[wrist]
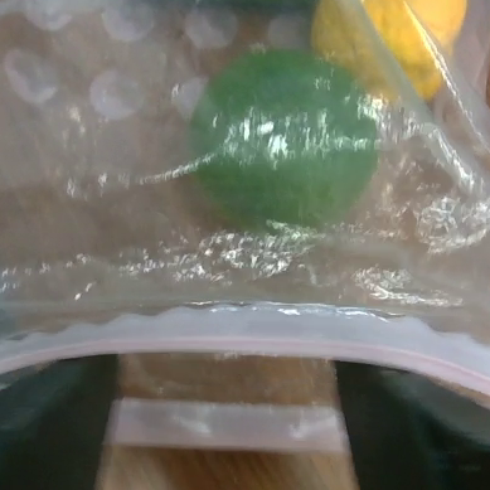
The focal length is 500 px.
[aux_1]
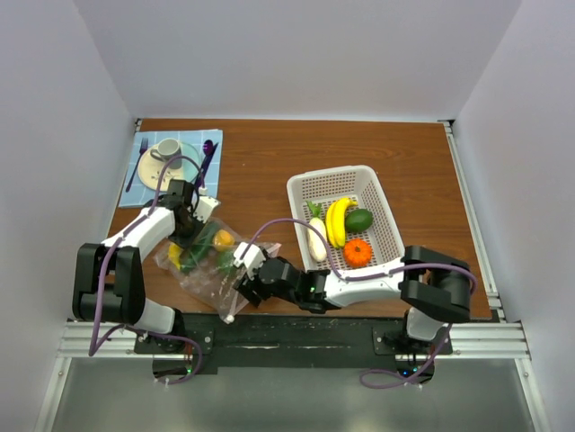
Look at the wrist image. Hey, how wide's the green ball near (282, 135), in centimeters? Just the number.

6.8

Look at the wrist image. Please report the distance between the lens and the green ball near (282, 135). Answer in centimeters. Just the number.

17.5

